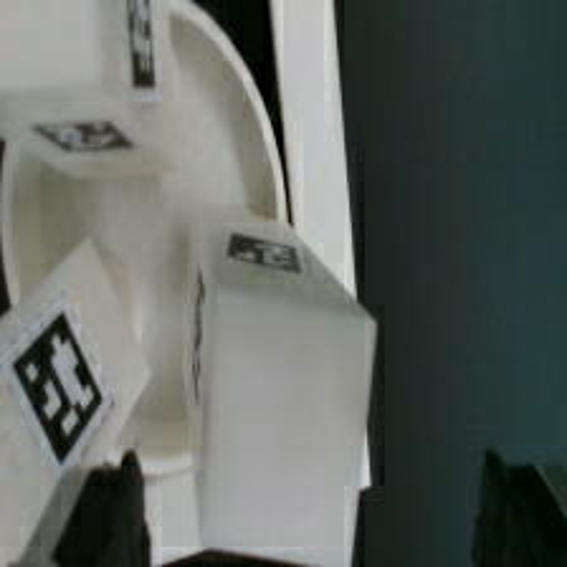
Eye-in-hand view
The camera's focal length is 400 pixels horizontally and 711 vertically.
1. I'm trying to figure out if the round white seat at <241, 115> or point <218, 449> is closer to the camera. Which? Answer in JSON.
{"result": "point <218, 449>"}
2. Distance between the round white seat at <241, 115> and point <241, 522> please
Report lengths in inches. Answer in JSON.
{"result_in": 3.7}
3. Is the gap between the camera and point <221, 287> smaller than 2 inches? Answer in JSON.
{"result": false}
4. how far is it point <522, 504> to point <218, 449>
Report lengths in inches. Answer in JSON.
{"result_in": 2.3}
